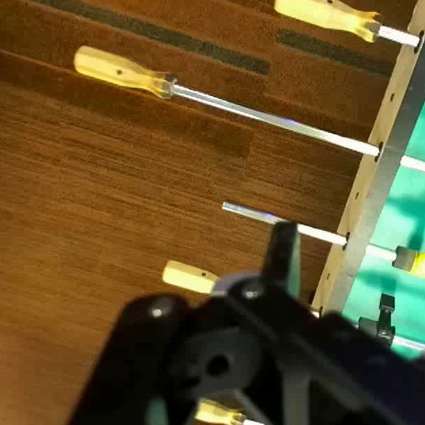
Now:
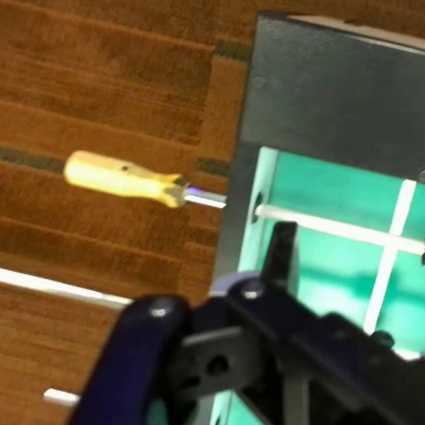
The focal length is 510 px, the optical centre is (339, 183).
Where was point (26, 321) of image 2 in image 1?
[101, 176]
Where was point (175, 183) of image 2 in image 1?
[374, 19]
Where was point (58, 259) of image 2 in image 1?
[134, 120]
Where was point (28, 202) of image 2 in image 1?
hidden
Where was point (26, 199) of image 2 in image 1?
hidden
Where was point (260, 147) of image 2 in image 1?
out of view
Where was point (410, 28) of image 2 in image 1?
out of view
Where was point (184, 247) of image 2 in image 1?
hidden
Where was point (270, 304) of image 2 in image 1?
on the gripper
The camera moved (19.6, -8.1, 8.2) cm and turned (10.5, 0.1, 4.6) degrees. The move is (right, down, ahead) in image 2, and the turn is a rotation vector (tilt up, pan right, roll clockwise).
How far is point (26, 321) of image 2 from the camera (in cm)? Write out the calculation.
In image 1: (101, 176)
Lens distortion: small
Corrected for the turn = (101, 176) rotated by (-10.5, -0.1, -4.6) degrees = (100, 290)
Parallax in x = 100 − 26 = 74 px
Pixels from centre = 100 − 339 = -239 px
Depth = (focal length × move right − pixels from centre × move ahead) / parallax = (510 × 19.6 − (-239) × 8.2) / 74 = (9996 − (-1959.8)) / 74 = 11955.8 / 74 = 161.6 cm
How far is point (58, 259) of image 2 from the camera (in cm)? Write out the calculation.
In image 1: (134, 120)
Lens distortion: small
Corrected for the turn = (134, 120) rotated by (-10.5, -0.1, -4.6) degrees = (133, 230)
Parallax in x = 133 − 58 = 75 px
Pixels from centre = 133 − 339 = -206 px
Depth = (focal length × move right − pixels from centre × move ahead) / parallax = (510 × 19.6 − (-206) × 8.2) / 75 = (9996 − (-1689.2)) / 75 = 11685.2 / 75 = 155.8 cm
